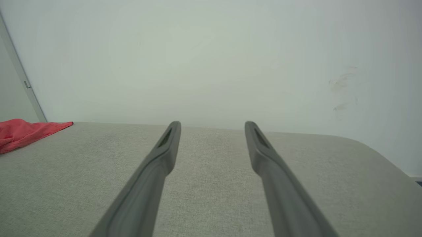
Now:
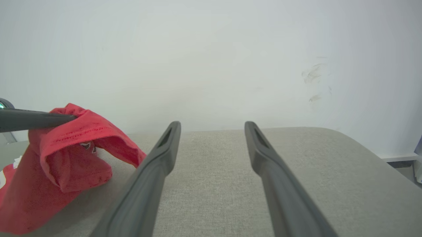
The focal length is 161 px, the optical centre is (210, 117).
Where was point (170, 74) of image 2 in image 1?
[198, 72]
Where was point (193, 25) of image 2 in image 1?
[225, 26]
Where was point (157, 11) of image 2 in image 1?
[192, 10]
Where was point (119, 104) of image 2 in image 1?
[146, 96]
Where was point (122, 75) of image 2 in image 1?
[152, 69]
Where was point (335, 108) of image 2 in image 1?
[360, 120]
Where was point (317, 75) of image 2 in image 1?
[345, 84]
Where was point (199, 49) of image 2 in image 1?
[228, 50]
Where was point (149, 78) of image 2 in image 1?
[177, 74]
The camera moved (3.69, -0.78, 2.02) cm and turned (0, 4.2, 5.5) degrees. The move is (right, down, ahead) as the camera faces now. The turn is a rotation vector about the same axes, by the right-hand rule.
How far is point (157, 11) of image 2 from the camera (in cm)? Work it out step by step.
In image 1: (192, 10)
Lens distortion: small
Without the rotation = (192, 10) rotated by (0, -4.2, -5.5) degrees = (170, 11)
Shift in x = 170 - 157 = 13 px
Pixels from centre = 170 - 210 = -40 px
Depth = (focal length · move right - pixels from centre · move ahead) / shift = (161 · 3.69 - (-40) · 2.02) / 13 = (594.09 - (-80.8)) / 13 = 674.89 / 13 = 51.9 cm
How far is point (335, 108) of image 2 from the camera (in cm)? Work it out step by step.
In image 1: (360, 120)
Lens distortion: too large to triangulate
Estimated depth ≈ 61.3 cm
